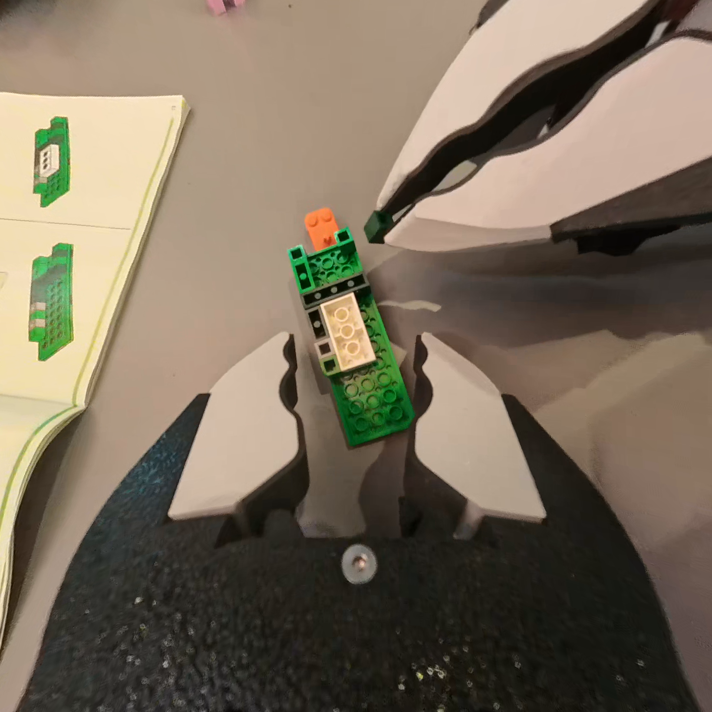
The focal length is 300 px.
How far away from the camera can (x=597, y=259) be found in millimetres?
156

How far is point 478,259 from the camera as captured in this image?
160mm

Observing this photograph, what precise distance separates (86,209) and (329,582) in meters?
0.242

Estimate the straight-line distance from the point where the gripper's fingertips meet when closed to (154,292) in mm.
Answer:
118

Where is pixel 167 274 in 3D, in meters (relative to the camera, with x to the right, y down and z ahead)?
(-0.107, -0.046, 0.169)

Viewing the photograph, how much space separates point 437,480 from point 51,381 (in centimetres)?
19.7

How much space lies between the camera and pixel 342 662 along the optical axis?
0.131ft

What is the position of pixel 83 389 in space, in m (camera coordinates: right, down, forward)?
(-0.139, 0.017, 0.153)

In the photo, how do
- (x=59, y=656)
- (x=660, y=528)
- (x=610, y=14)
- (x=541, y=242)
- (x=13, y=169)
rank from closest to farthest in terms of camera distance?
(x=59, y=656) → (x=610, y=14) → (x=660, y=528) → (x=541, y=242) → (x=13, y=169)

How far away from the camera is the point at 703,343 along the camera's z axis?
5.59 inches

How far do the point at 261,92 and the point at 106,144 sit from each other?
105mm

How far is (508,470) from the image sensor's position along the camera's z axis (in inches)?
2.74

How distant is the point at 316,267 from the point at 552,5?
0.112 m

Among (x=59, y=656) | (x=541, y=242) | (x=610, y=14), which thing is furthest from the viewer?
(x=541, y=242)

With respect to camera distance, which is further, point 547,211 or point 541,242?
point 541,242

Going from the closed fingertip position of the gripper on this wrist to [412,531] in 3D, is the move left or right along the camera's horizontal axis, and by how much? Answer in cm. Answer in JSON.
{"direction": "right", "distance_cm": 2.4}

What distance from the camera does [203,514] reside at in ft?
0.198

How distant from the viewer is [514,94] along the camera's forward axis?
0.275 feet

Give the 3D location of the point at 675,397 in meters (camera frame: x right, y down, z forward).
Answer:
(0.147, 0.019, 0.137)

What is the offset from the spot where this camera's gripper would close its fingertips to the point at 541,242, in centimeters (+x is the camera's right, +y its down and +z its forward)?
(9.9, -5.2, 1.6)

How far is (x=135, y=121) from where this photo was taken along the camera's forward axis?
19.4cm

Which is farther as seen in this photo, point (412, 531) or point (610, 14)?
point (412, 531)

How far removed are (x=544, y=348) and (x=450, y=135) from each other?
0.105 meters

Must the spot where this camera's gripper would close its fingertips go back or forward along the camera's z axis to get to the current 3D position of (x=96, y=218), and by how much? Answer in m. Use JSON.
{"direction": "forward", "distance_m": 0.035}

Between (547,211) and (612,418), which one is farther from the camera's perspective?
(612,418)

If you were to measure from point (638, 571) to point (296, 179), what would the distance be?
210mm

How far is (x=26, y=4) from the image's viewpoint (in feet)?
0.771
